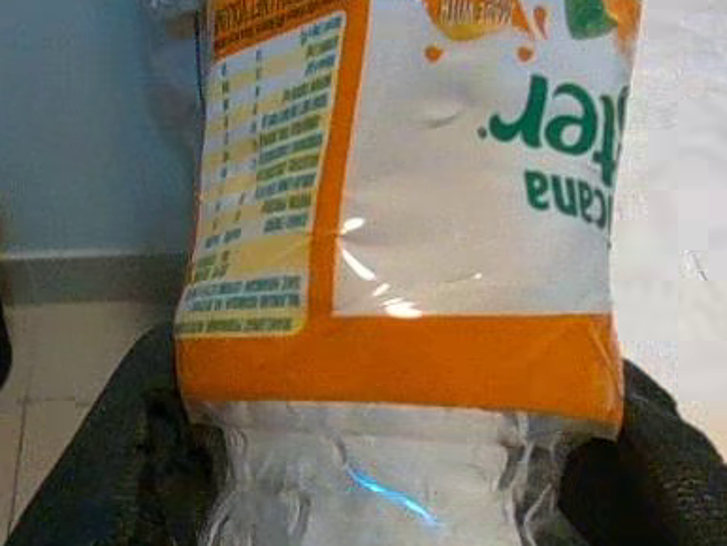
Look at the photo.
Distance from the spot at pixel 586,76 to the plastic bottle at 402,234? Round it. Answer: 1 in
checking depth order, the spot at pixel 637,247 or the plastic bottle at 402,234 nearer the camera? Answer: The plastic bottle at 402,234
Looking at this photo, what's the depth of the spot at pixel 106,187? Round it. Answer: 38 in
Checking: how far is the spot at pixel 14,396 from my camera right now? Round it. Answer: 37 in
What's the depth of the spot at pixel 639,497 in this frame? Round it. Answer: 3 in
please estimate depth for the spot at pixel 586,76
Round it. Answer: 3 in
